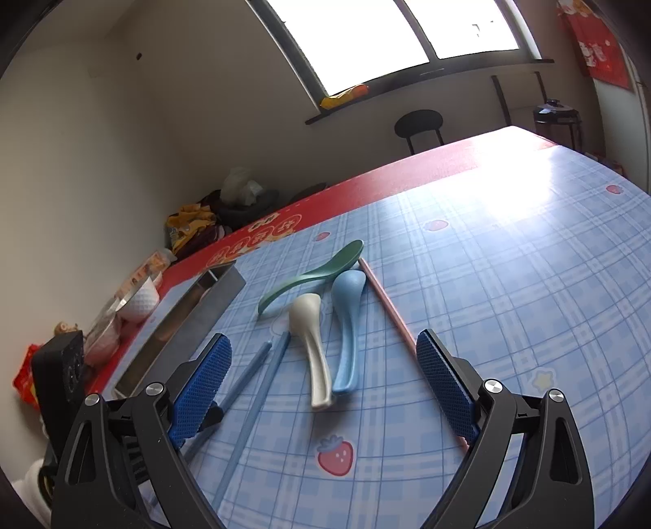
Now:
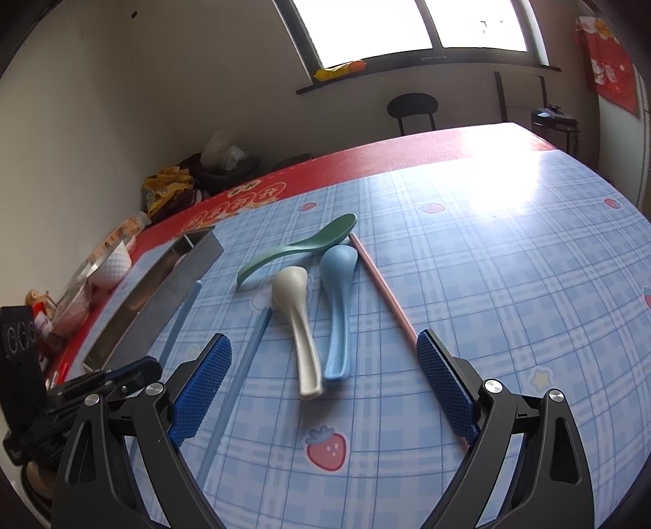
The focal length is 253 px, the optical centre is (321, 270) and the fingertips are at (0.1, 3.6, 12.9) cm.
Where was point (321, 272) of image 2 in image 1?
[332, 296]
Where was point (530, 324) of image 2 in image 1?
[531, 326]
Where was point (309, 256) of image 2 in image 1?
[322, 283]
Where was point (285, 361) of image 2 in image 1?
[301, 379]
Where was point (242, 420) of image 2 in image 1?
[261, 433]
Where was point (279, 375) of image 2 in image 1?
[295, 392]
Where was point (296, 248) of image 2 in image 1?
[311, 277]
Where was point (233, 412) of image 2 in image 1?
[254, 426]
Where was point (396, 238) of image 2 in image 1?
[401, 259]
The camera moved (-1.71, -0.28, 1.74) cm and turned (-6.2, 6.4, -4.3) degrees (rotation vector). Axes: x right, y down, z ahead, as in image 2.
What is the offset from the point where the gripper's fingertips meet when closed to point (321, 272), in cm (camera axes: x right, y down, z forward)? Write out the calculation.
Same point in image 1: (332, 296)
Lens distortion: small
With the camera's turn undone = (332, 296) rotated by (6.2, -6.4, 4.3) degrees = (303, 268)
Parallax in x = 303 - 321 = -18 px
Pixels from centre = 303 - 321 = -18 px
Depth = (focal length × move right - pixels from centre × move ahead) / parallax = (253 × (-1.71) - (-18) × 1.74) / (-18) = (-432.63 - (-31.32)) / (-18) = -401.31 / (-18) = 22.3 cm
Right of the camera = (x - centre x) × depth / focal length = (321 - 321) × 22.3 / 253 = 0.0 cm
Down from the camera = (y - centre y) × depth / focal length = (272 - 270) × 22.3 / 253 = 0.2 cm
From the fingertips = (right, down, depth) - fingertips = (0.0, 0.2, 22.3) - (0.1, 3.6, 12.9) = (-0.1, -3.4, 9.4) cm
Between the fingers? no
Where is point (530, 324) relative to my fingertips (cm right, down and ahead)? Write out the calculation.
Same point in image 1: (531, 326)
Lens distortion: too large to triangulate
Depth ≈ 12.2 cm
Right of the camera ≈ 14.0 cm
Down from the camera ≈ 3.6 cm
From the fingertips = (right, down, depth) - fingertips = (14.0, 3.6, 12.2) - (0.1, 3.6, 12.9) = (13.9, 0.0, -0.7) cm
Between the fingers? no
